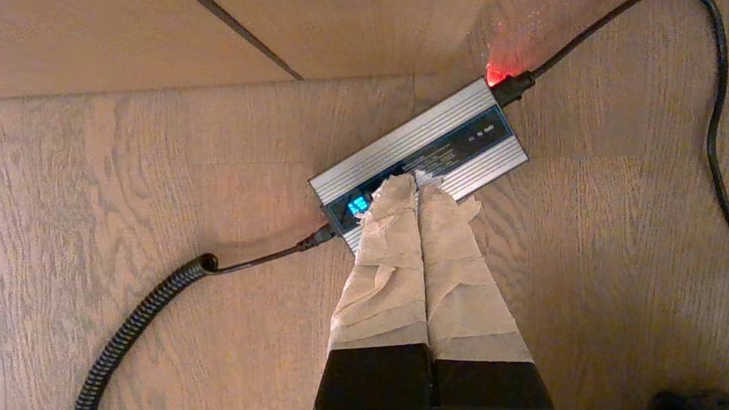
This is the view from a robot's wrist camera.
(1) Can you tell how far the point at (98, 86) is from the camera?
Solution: The point at (98, 86) sits 491 mm from the camera.
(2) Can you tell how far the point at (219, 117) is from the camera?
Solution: The point at (219, 117) sits 546 mm from the camera.
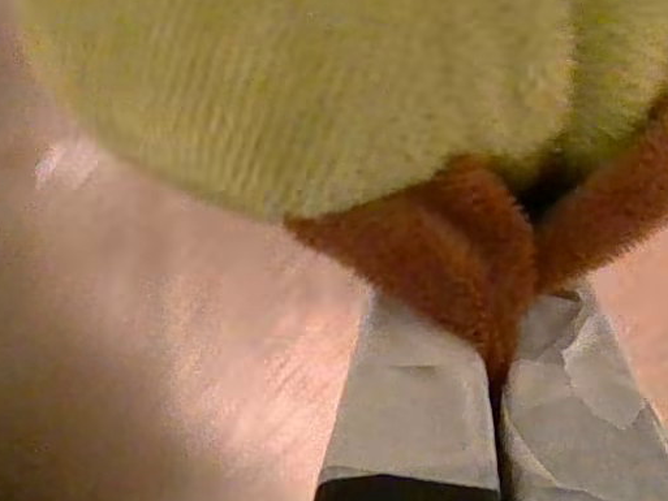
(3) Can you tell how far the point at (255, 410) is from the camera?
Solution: The point at (255, 410) sits 741 mm from the camera.
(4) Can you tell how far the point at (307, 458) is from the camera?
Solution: The point at (307, 458) sits 760 mm from the camera.
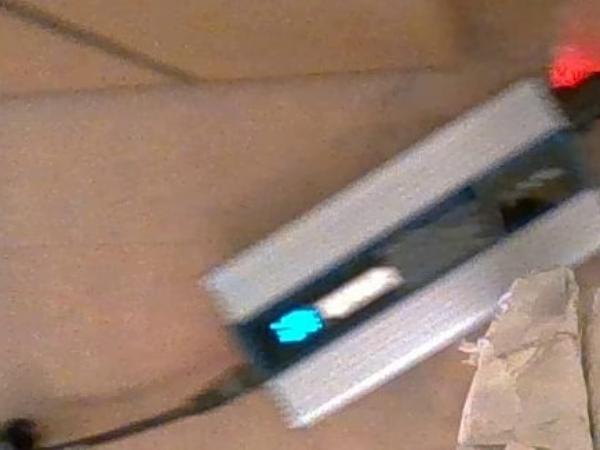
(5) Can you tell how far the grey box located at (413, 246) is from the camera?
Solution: The grey box located at (413, 246) sits 496 mm from the camera.
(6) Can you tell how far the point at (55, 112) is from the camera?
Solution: The point at (55, 112) sits 600 mm from the camera.
